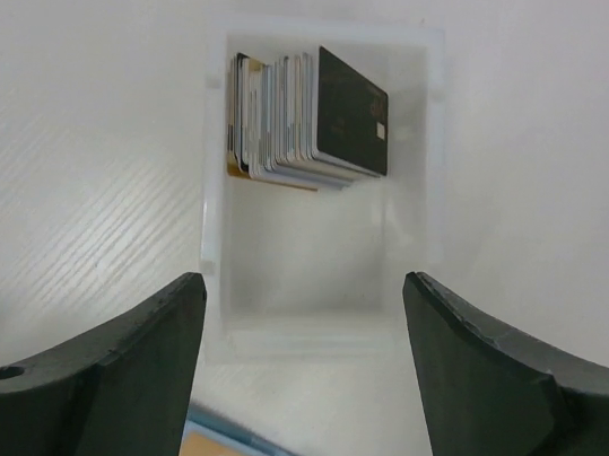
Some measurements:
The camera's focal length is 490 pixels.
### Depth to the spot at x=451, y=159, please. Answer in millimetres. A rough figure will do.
328mm

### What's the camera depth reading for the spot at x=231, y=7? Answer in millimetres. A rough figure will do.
315mm

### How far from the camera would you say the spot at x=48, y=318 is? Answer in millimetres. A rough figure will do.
296mm

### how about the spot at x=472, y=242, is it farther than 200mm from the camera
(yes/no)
yes

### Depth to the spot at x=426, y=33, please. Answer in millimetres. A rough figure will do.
327mm

